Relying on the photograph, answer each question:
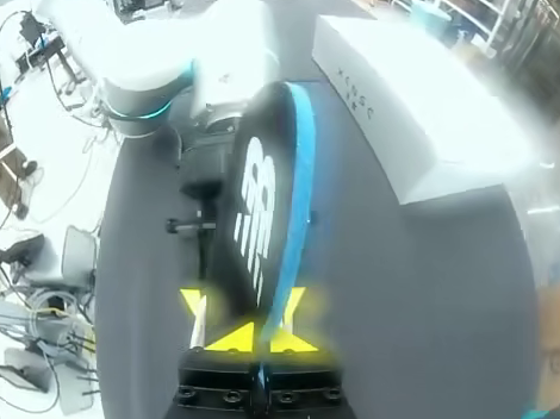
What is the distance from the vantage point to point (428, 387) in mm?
209

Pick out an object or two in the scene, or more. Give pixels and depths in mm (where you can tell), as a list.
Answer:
- insole [263,199]
- shoebox [416,100]: 266 mm

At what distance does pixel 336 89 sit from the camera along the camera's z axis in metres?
0.41

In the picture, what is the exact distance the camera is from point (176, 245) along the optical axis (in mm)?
277

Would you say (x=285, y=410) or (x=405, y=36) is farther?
(x=405, y=36)

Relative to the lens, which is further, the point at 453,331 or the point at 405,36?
the point at 405,36

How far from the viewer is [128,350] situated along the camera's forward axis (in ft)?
0.71

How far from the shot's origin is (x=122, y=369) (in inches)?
8.07

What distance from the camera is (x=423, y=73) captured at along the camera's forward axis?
30.8cm

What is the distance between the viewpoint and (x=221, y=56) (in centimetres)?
21.6

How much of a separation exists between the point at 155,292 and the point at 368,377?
26.1cm

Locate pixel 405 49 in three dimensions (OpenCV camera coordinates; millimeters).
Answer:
(228, -291, 343)

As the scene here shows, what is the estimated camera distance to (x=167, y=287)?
0.26 m

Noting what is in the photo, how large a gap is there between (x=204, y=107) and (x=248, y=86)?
0.05 m

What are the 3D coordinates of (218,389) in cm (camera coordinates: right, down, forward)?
(-2.0, 6.0, 6.6)

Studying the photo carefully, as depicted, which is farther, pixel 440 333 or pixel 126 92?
pixel 440 333

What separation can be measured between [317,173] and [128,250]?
0.870 feet

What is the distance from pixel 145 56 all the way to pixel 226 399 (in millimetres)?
292
